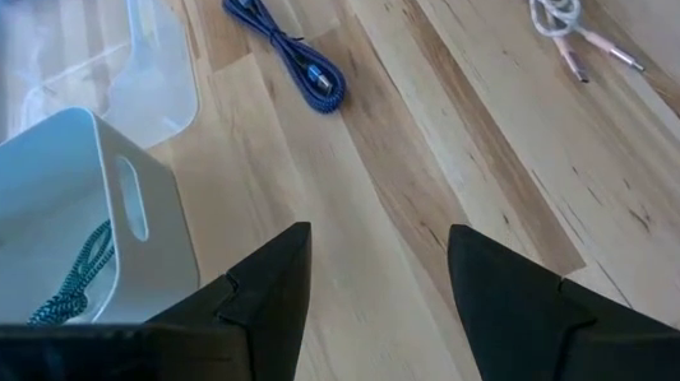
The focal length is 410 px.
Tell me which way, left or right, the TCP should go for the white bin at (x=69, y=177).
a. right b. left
b
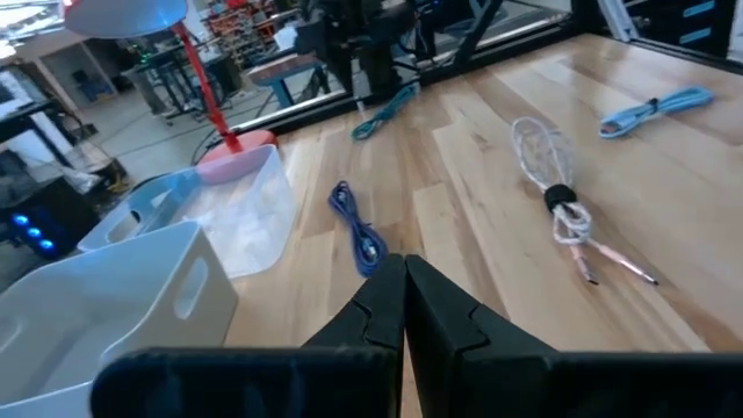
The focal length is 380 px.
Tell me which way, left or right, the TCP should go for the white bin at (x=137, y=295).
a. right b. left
b
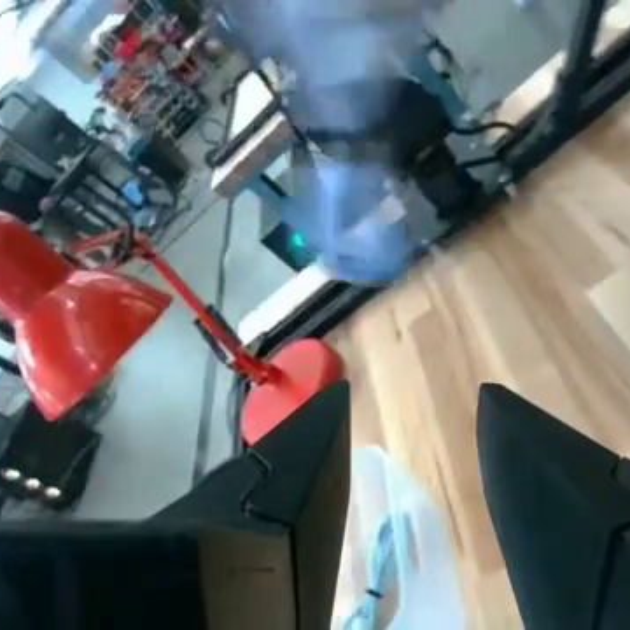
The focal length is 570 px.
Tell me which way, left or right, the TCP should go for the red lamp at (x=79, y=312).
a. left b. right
a
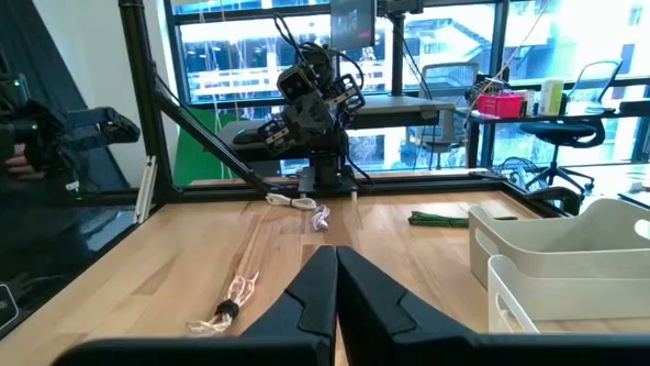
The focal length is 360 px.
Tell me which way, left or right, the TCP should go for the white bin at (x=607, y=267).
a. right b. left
a
